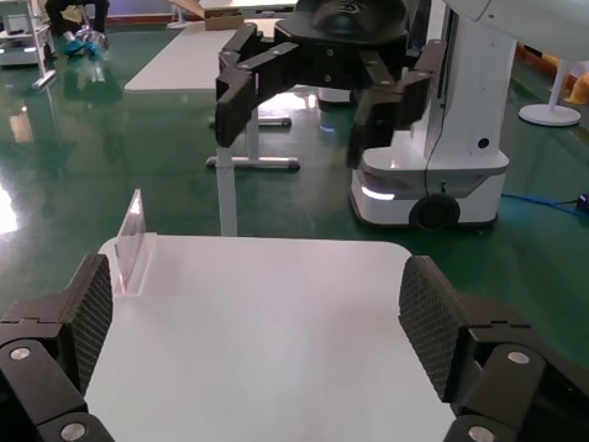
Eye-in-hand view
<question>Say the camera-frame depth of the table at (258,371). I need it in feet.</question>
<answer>2.2</answer>
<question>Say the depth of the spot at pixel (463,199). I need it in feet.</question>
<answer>7.0</answer>
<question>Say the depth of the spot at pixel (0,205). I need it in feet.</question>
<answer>7.7</answer>
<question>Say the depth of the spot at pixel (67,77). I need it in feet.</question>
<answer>13.2</answer>
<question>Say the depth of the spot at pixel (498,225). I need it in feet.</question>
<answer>7.2</answer>
